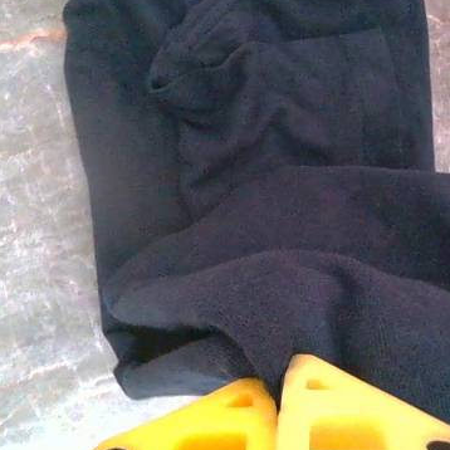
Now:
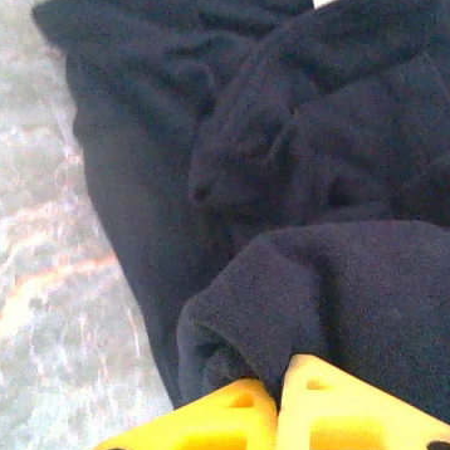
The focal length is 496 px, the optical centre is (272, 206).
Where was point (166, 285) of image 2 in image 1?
[77, 57]
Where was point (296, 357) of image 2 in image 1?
on the gripper
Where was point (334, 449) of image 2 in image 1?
on the gripper
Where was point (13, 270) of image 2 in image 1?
out of view
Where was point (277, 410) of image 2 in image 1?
on the gripper
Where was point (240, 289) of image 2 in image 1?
on the gripper
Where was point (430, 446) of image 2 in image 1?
on the gripper
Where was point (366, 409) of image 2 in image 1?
on the gripper
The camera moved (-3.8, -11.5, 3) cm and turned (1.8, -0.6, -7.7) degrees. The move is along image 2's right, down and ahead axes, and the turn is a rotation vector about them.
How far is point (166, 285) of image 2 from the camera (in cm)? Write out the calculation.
Match in image 1: (77, 57)
Lens distortion: small
Corrected for the turn = (77, 57) rotated by (-1.8, 0.6, 7.7) degrees = (105, 50)
Parallax in y = 50 - 285 = -235 px
Pixels from centre = 50 - 206 = -156 px
Depth = (focal length * move down - pixels from centre * move ahead) / parallax = (496 * (-11.5) - (-156) * 3) / (-235) = (-5704 - (-468)) / (-235) = -5236 / (-235) = 22.3 cm
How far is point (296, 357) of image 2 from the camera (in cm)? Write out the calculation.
Match in image 1: it moves with the camera, so can't triangulate
Depth by eye ≈ 9.5 cm
